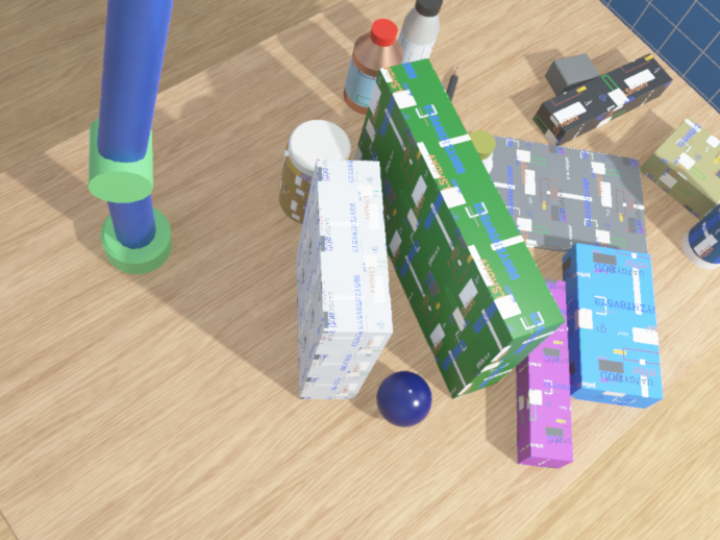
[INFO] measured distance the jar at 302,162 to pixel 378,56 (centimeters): 18.4
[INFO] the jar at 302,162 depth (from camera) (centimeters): 78.8
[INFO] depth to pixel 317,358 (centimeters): 68.5
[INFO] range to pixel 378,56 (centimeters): 88.6
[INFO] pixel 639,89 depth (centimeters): 101.3
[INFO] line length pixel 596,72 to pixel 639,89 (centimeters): 5.9
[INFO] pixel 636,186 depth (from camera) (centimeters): 98.0
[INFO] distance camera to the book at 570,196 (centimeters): 95.7
